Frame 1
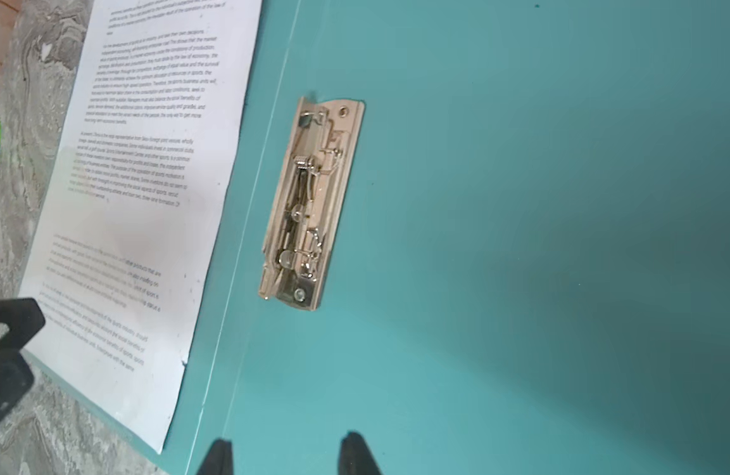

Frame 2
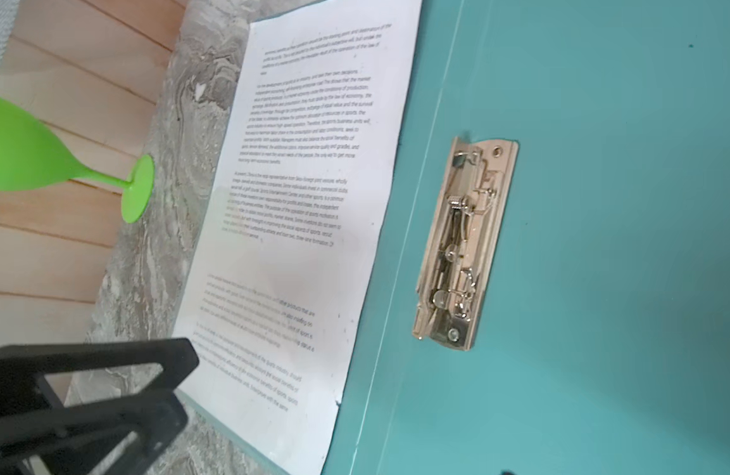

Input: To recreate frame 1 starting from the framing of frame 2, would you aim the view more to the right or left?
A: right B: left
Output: A
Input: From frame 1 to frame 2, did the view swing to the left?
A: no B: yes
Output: B
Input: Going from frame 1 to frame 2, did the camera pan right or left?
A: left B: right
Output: A
